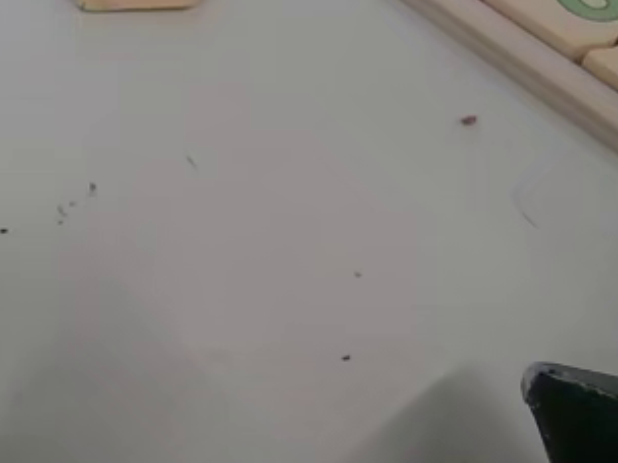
Input: 0.07 m: is the spot at pixel (495,366) farther than that from the camera?
Output: Yes.
Input: The spot at pixel (551,175) — depth?
Output: Approx. 0.151 m.
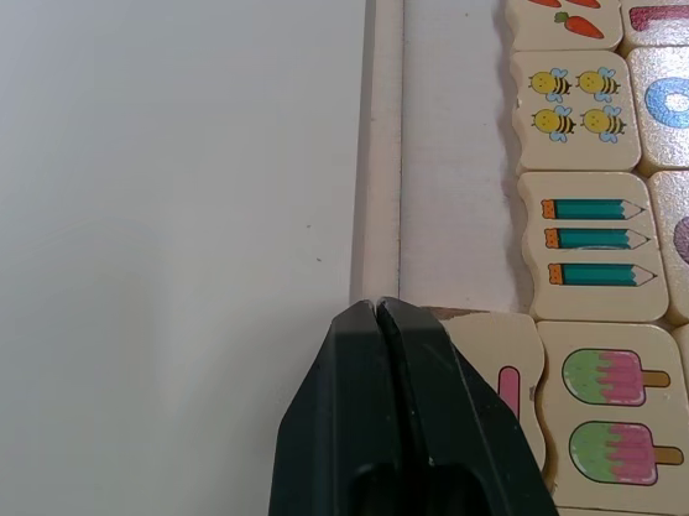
Input: 0.05 m: is the spot at pixel (355,155) farther than that from the camera?
Output: Yes.
Input: The spot at pixel (496,309) — depth?
Output: Approx. 0.109 m.
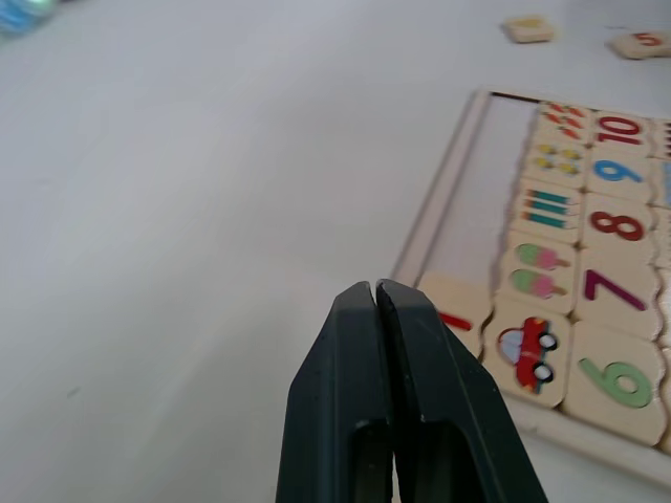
Input: 0.16 m: is the spot at pixel (617,35) farther than that from the camera?
Output: Yes.
Input: The spot at pixel (512,394) — depth?
Output: Approx. 0.133 m.
